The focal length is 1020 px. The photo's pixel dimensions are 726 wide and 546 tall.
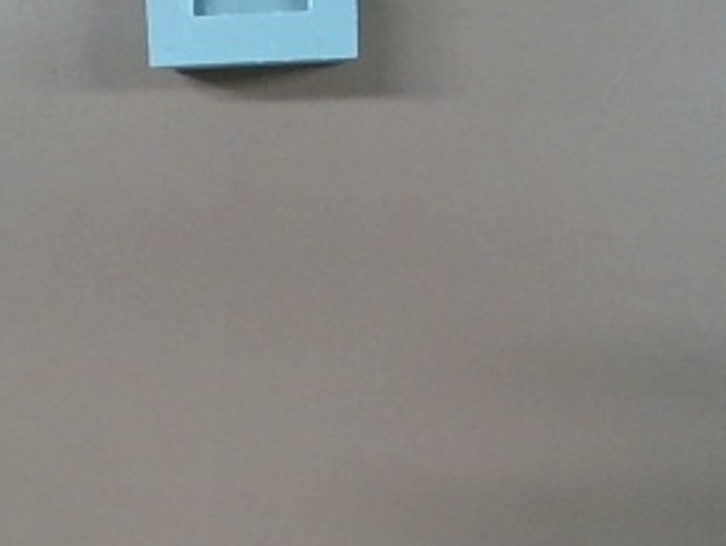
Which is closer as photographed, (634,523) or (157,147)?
(157,147)

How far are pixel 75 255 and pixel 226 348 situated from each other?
9.4cm

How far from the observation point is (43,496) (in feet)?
1.797

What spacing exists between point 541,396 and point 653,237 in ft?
0.328

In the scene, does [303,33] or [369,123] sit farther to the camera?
[369,123]

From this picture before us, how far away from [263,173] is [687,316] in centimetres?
23.3

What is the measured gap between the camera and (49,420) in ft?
1.774

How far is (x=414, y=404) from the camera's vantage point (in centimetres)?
55.2

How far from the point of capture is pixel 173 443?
0.547 m

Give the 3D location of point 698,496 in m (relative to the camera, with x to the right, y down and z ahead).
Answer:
(0.180, 0.122, 0.569)

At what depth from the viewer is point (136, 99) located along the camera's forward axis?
0.518 metres

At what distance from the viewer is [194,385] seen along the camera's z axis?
54.3 centimetres

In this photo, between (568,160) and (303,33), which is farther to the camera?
(568,160)

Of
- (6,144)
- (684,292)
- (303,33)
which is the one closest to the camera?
(303,33)

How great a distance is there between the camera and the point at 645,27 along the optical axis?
1.732ft

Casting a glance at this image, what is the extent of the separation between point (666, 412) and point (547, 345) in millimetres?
74

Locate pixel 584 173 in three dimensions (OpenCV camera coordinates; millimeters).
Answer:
(111, -50, 538)

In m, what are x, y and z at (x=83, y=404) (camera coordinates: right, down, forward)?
(-0.152, 0.071, 0.541)

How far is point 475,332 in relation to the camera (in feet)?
1.796

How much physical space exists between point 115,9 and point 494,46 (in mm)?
190

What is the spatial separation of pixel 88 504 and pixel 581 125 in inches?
13.03

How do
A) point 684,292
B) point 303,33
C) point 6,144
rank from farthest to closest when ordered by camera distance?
point 684,292 → point 6,144 → point 303,33

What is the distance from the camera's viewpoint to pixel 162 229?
20.83 inches
